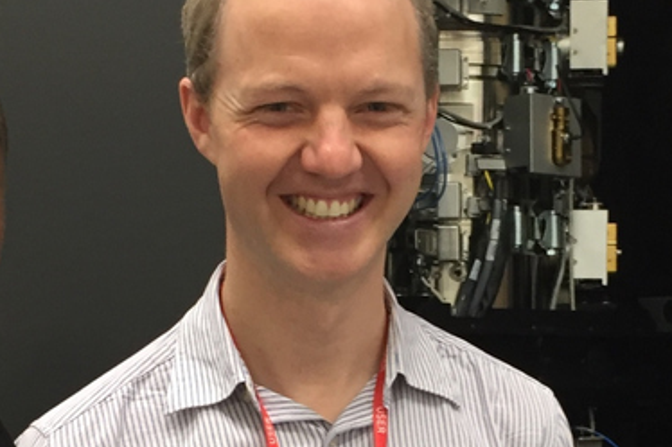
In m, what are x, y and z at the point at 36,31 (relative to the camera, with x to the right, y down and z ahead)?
(-0.35, -0.22, 1.66)

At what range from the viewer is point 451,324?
2.60 m

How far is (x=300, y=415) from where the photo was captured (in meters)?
1.32

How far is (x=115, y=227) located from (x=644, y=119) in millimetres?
1994

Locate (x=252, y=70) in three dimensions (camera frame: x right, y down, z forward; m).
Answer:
(-0.08, -0.14, 1.29)

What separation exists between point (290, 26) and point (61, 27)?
48 cm

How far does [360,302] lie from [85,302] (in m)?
0.45

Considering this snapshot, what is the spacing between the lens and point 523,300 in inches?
114

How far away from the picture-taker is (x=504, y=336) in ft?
8.96

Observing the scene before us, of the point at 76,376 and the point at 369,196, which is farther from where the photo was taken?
the point at 76,376

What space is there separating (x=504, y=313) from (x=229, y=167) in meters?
1.47

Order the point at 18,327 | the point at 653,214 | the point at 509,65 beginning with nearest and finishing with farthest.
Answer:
the point at 18,327 → the point at 509,65 → the point at 653,214

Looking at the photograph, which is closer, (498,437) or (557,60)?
(498,437)

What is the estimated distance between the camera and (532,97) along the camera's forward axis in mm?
2733

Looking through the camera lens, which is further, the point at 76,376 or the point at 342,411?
the point at 76,376

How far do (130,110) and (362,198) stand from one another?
487 mm

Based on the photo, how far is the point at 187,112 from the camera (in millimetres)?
1395

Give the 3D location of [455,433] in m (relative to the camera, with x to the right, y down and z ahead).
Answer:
(0.12, 0.21, 1.38)

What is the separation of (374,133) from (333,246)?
11 cm

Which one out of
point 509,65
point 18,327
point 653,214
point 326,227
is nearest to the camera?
point 326,227

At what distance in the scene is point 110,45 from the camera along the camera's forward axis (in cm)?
170

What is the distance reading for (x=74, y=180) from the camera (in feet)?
5.51

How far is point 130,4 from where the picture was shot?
172 cm
